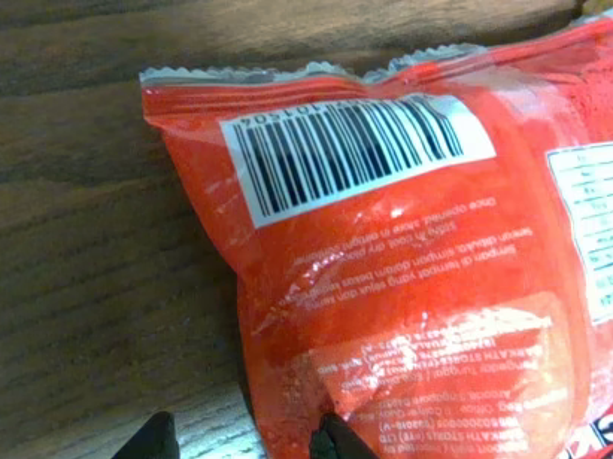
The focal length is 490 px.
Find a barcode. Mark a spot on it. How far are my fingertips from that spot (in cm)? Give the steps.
Where the fingertips would meet: pixel (235, 440), depth ≈ 9.5 cm
Barcode: pixel (321, 151), depth ≈ 8.3 cm
Forward = object depth − fingertip depth = 8.3 − 9.5 = -1.2 cm
Right of the fingertips ≈ 1.5 cm
Down from the fingertips ≈ -5.4 cm
Distance = √(forward² + right² + down²) = √((-1.2)² + 1.5² + (-5.4)²) = 5.7 cm
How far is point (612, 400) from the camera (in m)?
0.09
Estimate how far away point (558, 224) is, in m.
0.08
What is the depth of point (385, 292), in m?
0.08
